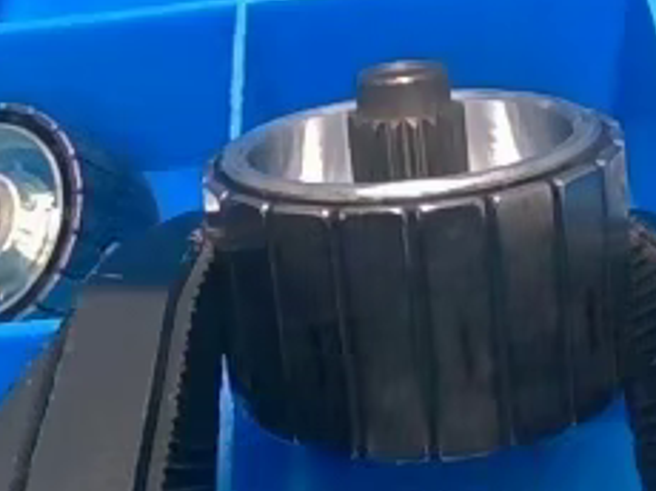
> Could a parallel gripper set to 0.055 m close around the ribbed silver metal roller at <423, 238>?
yes
